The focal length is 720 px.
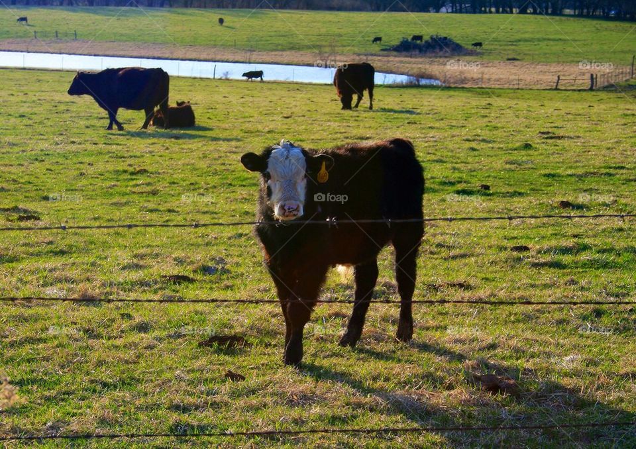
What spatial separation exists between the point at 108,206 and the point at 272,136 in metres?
8.08

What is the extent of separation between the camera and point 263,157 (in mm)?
5922

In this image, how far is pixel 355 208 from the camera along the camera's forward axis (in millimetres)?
6148

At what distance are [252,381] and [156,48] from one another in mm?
63059

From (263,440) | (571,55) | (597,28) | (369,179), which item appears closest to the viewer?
(263,440)

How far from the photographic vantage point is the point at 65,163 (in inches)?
632

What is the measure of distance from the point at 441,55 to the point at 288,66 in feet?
46.6

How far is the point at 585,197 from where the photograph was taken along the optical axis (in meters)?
12.6

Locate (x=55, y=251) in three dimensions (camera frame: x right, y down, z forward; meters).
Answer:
(-3.45, 0.36, 9.45)

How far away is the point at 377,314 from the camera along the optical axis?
705cm

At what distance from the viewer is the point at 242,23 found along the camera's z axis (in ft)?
262

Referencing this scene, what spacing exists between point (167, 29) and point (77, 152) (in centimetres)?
6133

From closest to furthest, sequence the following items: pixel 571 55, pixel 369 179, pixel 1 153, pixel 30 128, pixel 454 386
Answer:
pixel 454 386
pixel 369 179
pixel 1 153
pixel 30 128
pixel 571 55

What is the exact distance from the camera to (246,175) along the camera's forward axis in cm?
1484

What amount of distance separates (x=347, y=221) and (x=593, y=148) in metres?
14.8

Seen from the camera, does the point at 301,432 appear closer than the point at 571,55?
Yes

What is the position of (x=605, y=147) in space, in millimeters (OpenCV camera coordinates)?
(7352, -1976, 18391)

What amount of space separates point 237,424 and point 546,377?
7.93ft

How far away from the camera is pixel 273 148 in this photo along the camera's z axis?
596 cm

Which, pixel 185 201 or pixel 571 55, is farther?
pixel 571 55

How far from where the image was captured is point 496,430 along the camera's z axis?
4.64m

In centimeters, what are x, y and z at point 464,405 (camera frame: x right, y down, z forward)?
(102, 126, 499)
